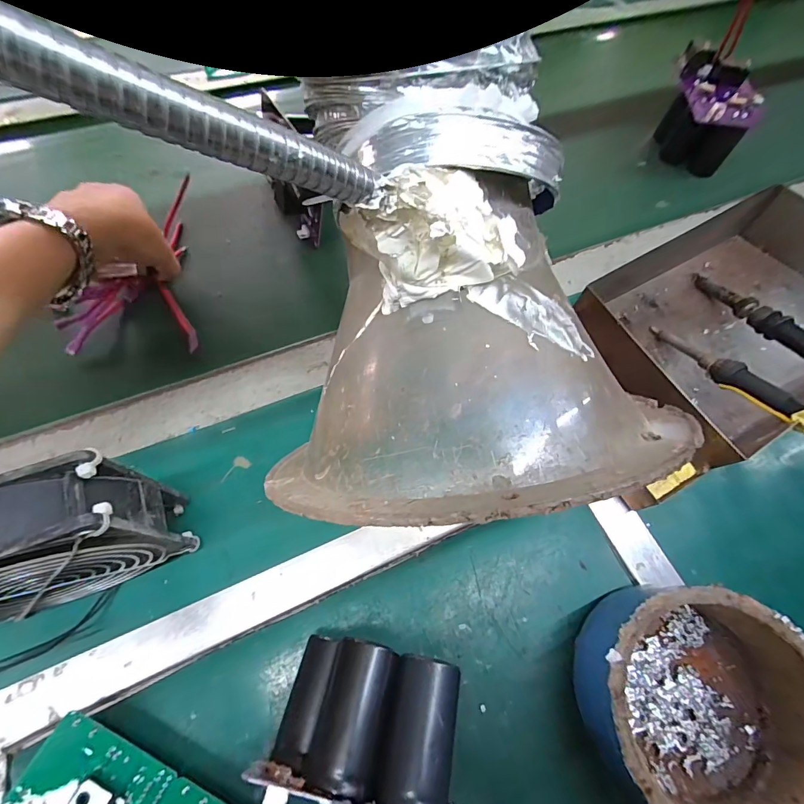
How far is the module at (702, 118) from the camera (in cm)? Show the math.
Edges: (733, 61), (692, 175)
Physical size ≈ 14.5 cm
Size in the image = √((733 - 692)² + (175 - 61)²) = 121 px
Focal length ≈ 400 px
Depth = focal length · physical size / size in the image = 400 · 14.5 / 121 = 47.9 cm
